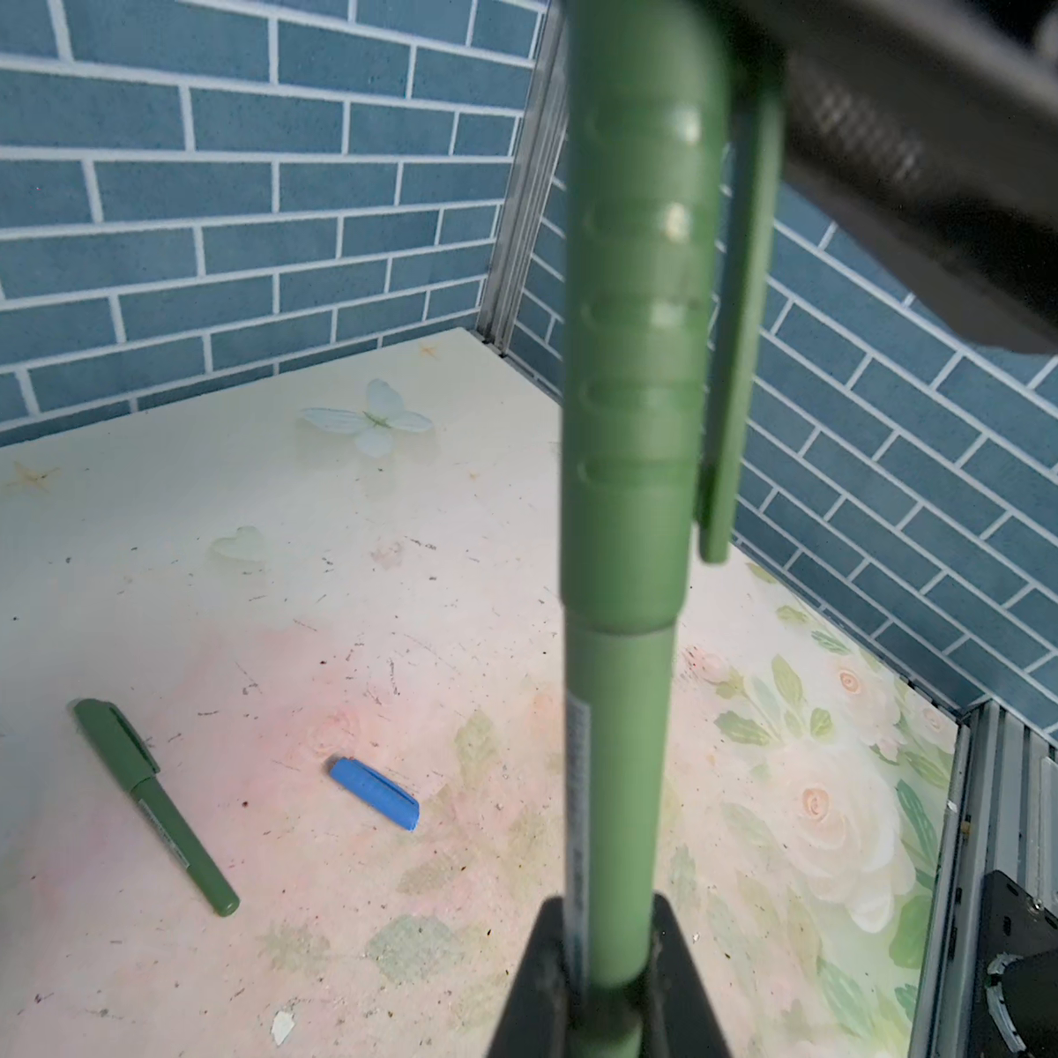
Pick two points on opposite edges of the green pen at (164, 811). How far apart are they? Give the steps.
Real size ≈ 13.9 cm
Endpoints: (86, 699), (233, 910)
Size in pixels = √((233 - 86)² + (910 - 699)²) = 257 px
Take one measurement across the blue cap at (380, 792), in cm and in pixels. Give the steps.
Real size ≈ 5.9 cm
Endpoints: (335, 761), (418, 819)
Size in pixels = √((418 - 335)² + (819 - 761)²) = 101 px
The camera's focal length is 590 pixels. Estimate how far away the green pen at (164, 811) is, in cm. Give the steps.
Depth = focal length × real size / size in pixels = 590 × 13.9 / 257 = 31.9 cm
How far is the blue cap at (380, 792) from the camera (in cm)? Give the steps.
Depth = focal length × real size / size in pixels = 590 × 5.9 / 101 = 34.5 cm
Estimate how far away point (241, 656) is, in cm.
38.2
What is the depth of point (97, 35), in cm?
33.2
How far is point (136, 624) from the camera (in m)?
0.37
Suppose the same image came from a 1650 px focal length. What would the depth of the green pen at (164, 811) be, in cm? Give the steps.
Depth = focal length × real size / size in pixels = 1650 × 13.9 / 257 = 89.2 cm
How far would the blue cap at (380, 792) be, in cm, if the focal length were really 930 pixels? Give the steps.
Depth = focal length × real size / size in pixels = 930 × 5.9 / 101 = 54.3 cm
